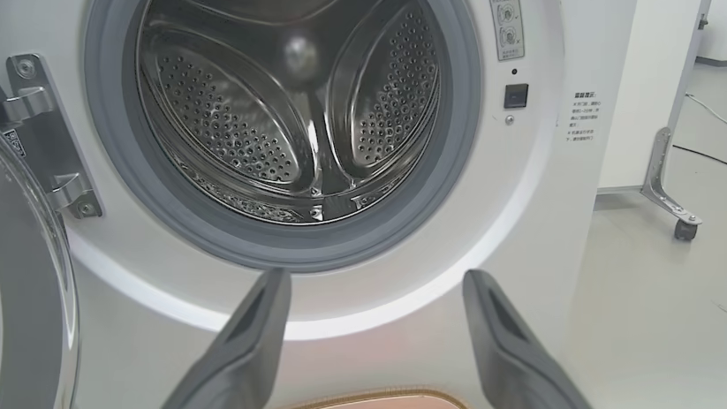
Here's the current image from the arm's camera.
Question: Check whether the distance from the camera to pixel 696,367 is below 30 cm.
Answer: Nope.

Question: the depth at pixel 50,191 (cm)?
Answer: 34.9 cm.

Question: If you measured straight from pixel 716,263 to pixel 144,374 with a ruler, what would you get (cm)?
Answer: 112.5 cm.

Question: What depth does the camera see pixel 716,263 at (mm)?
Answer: 901 mm.

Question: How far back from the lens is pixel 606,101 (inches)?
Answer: 15.0 in.

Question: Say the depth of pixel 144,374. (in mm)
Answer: 454 mm.

